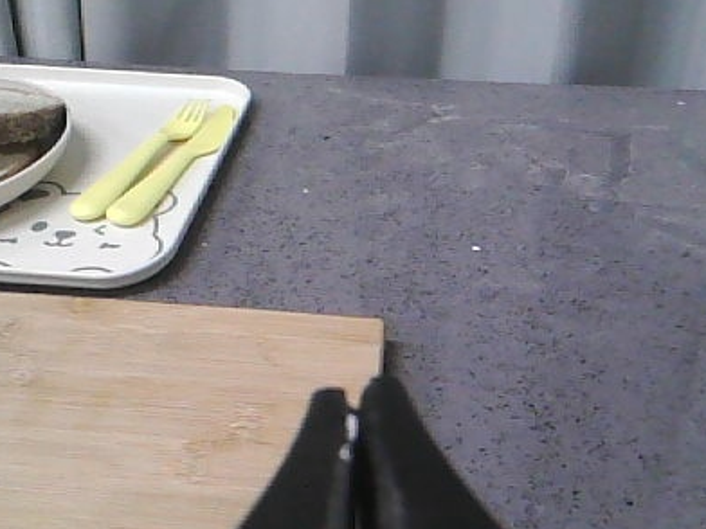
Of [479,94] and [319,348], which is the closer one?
[319,348]

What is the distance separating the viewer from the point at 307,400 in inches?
14.79

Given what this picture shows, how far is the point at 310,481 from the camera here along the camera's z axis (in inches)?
3.50

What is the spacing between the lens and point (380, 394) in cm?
11.0

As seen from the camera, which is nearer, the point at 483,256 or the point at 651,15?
the point at 483,256

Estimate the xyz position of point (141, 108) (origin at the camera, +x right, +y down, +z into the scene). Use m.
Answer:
(-0.155, -0.114, 0.644)

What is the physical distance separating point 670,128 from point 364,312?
31.4 cm

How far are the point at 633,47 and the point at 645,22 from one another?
2.2 centimetres

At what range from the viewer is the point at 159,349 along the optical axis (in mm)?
399

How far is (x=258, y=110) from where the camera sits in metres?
0.655

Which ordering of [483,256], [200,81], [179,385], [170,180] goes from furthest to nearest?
1. [200,81]
2. [170,180]
3. [483,256]
4. [179,385]

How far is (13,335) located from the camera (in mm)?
407

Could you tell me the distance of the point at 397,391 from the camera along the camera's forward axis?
111 mm

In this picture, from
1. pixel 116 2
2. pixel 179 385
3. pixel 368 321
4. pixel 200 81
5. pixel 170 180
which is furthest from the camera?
pixel 116 2

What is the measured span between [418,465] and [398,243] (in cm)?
41.8

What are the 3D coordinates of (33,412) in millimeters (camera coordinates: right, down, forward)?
(-130, 60, 367)

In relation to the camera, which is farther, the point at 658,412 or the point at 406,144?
the point at 406,144

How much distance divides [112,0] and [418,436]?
2.264ft

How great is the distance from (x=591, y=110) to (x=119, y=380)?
1.409 ft

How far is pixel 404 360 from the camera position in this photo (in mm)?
422

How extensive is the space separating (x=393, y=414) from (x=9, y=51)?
73.7 cm

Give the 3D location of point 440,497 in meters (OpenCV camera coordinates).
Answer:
(0.008, 0.022, 0.085)

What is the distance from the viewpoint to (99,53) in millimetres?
743
